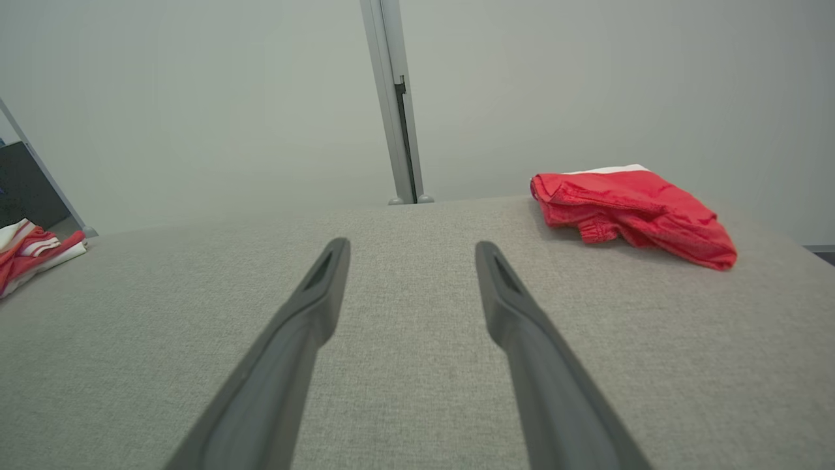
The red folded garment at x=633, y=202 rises 5.2 centimetres from the table.
